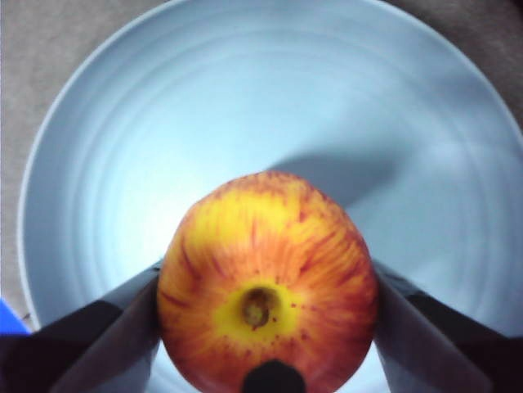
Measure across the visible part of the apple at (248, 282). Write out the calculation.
Real size ≈ 5.9 cm
Endpoints: (158, 282), (376, 282)
Size in the image = 376 - 158 = 218 px
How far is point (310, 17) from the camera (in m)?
0.139
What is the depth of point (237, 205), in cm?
9.5
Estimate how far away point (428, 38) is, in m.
0.130
